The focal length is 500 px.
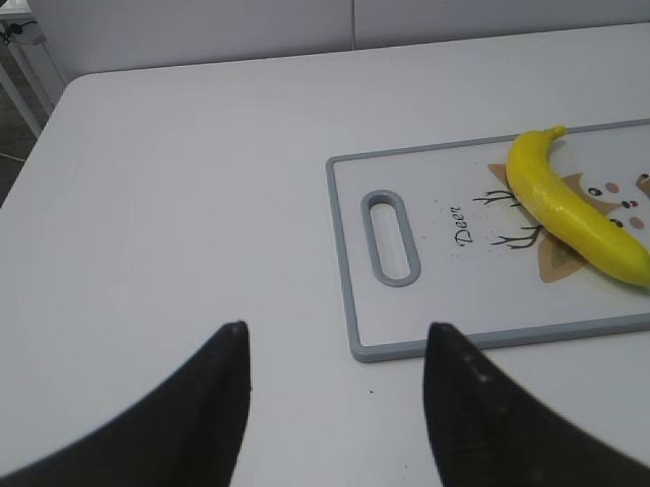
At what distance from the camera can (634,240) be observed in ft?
1.27

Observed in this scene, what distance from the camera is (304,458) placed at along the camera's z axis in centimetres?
33.5

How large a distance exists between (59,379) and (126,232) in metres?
0.15

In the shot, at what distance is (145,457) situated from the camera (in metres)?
0.07

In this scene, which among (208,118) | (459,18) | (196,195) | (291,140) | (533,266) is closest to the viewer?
(533,266)

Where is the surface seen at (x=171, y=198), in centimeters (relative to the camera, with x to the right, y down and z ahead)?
(-16.0, -3.0, 50.7)

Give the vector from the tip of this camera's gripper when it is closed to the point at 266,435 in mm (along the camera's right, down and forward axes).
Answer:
(-45, 111, 226)

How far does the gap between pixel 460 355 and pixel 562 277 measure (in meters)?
0.35

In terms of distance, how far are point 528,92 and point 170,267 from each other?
43.8 cm

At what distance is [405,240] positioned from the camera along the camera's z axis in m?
0.44

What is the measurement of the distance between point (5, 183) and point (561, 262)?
6.474ft

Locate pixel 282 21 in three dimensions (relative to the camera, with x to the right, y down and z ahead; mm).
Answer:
(-59, -269, 653)

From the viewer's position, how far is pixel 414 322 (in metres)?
0.39

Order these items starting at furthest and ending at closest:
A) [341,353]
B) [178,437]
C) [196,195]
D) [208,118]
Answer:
[208,118] > [196,195] > [341,353] > [178,437]

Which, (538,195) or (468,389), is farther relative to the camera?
(538,195)

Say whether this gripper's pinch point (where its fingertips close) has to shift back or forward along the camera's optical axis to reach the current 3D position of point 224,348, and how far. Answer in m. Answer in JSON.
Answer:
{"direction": "back", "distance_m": 0.019}

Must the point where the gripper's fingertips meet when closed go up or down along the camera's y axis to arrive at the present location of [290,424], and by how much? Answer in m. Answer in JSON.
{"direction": "down", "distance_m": 0.105}

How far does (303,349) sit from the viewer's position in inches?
15.21

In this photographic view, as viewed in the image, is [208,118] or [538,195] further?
[208,118]

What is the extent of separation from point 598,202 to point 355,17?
38.6 cm

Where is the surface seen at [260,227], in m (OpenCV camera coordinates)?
(-0.064, 0.000, 0.472)

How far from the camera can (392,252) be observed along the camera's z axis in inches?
17.29

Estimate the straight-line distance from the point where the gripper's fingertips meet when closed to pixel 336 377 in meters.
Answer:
0.26

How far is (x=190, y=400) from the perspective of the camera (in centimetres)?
8.3

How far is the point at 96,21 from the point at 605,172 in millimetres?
614

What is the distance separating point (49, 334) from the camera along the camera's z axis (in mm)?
411

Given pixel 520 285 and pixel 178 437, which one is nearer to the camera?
pixel 178 437
